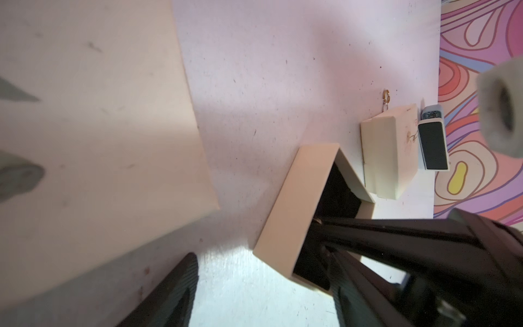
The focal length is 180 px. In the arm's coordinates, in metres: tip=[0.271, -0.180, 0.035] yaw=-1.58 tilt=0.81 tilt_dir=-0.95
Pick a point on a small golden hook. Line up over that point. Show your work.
Small golden hook: pixel (386, 96)
Going straight down, the gripper lands at: (236, 246)
Gap right in the image ~ 0.251 m
Gap up in the image ~ 0.133 m
Image right, in the arm's axes = (cos(yaw), sin(yaw)) = (cos(-1.58), sin(-1.58)) = (-0.009, -1.000)
Image up, in the arm's axes = (-sin(yaw), cos(yaw)) = (1.000, -0.009)
Move = gap right * image right + gap up * image up = 0.251 * (-0.009, -1.000) + 0.133 * (1.000, -0.009) = (0.131, -0.252) m
Target = tip + move = (0.271, -0.180) + (0.131, -0.252) = (0.402, -0.432) m
Distance to move = sqrt(0.131**2 + (-0.252)**2) = 0.284 m
Lined up before the move (within 0.02 m)? 0.284 >= 0.02, so no
